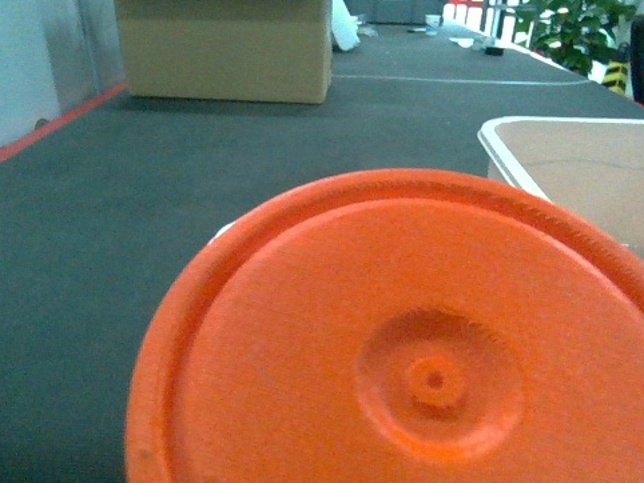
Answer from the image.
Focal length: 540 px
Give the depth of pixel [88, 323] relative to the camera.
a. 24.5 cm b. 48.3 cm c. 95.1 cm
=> b
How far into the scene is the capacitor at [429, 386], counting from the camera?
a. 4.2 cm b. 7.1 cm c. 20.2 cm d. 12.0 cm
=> b
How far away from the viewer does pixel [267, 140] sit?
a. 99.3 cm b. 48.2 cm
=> a
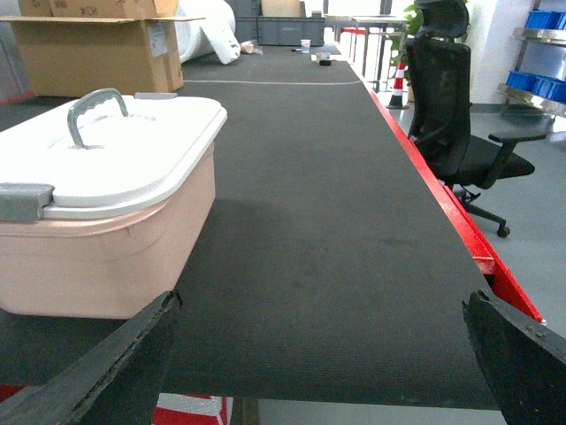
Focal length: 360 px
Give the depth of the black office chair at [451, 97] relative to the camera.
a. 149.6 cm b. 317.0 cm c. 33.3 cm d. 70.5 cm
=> a
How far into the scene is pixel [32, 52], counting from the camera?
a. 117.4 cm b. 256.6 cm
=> a
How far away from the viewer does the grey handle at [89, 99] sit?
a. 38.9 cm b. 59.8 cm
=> a
